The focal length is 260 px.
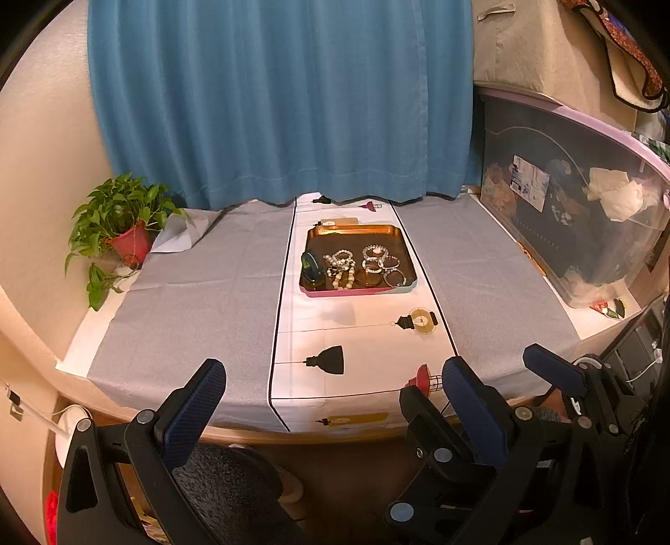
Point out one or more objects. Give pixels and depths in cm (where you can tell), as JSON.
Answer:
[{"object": "dark green watch", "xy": [311, 266], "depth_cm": 55.1}, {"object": "copper tray", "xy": [356, 229], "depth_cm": 71.0}, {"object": "pale bead strand", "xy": [342, 271]}, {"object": "potted plant", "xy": [130, 239], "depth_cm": 59.6}, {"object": "blue curtain", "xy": [285, 101], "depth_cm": 62.3}, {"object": "big clear storage box", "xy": [586, 201]}]

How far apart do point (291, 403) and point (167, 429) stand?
1.118ft

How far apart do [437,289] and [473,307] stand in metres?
0.089

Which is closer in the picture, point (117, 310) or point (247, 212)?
point (117, 310)

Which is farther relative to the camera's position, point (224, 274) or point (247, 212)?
point (247, 212)

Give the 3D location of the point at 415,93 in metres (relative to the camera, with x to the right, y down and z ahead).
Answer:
(0.231, -0.535, 0.550)

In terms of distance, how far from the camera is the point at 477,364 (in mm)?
387

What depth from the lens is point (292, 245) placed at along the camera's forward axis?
2.251 feet

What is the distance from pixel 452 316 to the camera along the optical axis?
47.1cm

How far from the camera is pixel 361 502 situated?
599 mm

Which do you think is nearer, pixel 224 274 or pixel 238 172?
pixel 224 274

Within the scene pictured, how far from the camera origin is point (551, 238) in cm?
47.6

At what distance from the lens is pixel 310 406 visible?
38.0cm

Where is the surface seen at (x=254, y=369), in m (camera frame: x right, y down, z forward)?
(-0.137, 0.149, 0.419)

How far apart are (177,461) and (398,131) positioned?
2.619 ft

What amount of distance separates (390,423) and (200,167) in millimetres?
912

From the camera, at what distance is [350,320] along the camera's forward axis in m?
0.487

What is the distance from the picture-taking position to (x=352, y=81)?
1.819 feet
